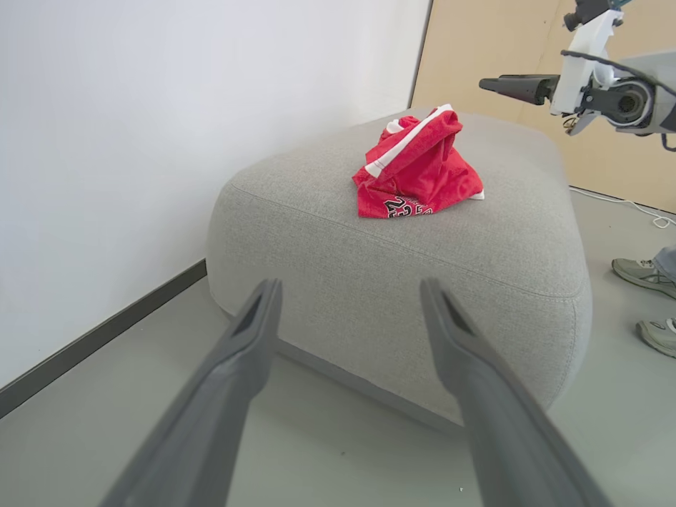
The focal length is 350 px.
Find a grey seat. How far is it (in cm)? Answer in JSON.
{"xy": [401, 270], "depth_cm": 42.3}
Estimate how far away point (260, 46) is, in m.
0.746
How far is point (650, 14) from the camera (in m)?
1.372
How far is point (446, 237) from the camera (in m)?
0.427
